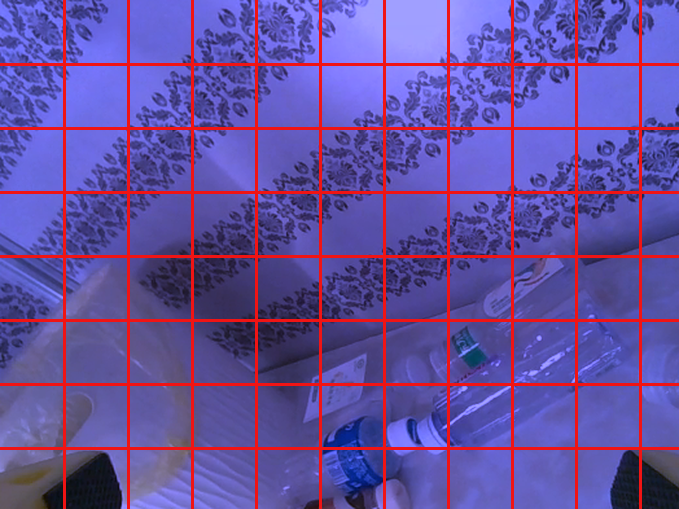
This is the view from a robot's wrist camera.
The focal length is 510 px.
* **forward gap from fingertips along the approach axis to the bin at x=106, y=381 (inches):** 11.3
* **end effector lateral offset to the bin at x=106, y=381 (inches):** left: 8.7
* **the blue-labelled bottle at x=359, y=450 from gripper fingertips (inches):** 15.0
